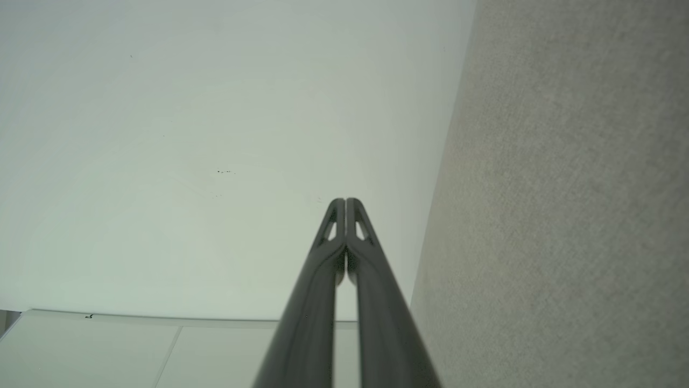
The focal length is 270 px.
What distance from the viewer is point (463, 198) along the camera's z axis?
307 millimetres

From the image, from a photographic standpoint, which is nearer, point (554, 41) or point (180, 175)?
point (554, 41)

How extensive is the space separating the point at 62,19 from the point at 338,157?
23.88 inches

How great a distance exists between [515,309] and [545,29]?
8.55 inches

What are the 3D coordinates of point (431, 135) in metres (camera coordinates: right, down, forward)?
(0.194, -0.122, 0.574)

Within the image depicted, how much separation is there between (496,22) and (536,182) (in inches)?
6.26

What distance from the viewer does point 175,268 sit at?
754 millimetres

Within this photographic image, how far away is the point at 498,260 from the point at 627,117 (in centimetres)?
15.2

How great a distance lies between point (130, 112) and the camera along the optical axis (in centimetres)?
55.6

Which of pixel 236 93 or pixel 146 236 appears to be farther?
pixel 146 236

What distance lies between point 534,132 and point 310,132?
1.486 feet

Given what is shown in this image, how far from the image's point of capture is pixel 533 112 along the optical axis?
0.629 ft

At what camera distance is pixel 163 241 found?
0.71 meters

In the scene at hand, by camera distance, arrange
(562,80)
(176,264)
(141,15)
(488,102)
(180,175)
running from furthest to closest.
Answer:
1. (176,264)
2. (180,175)
3. (141,15)
4. (488,102)
5. (562,80)

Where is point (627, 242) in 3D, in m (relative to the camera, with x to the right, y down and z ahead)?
(0.146, 0.026, 0.126)

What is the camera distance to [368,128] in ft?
1.89

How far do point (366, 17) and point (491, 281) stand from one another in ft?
1.60

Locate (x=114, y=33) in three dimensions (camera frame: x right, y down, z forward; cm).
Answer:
(-44.7, -30.8, 48.5)

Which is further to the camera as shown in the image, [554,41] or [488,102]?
[488,102]

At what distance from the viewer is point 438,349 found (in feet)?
1.27

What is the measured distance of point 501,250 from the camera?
23.3cm

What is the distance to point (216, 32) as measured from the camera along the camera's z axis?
0.50m

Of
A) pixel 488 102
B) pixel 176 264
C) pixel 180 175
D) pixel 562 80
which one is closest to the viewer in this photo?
pixel 562 80
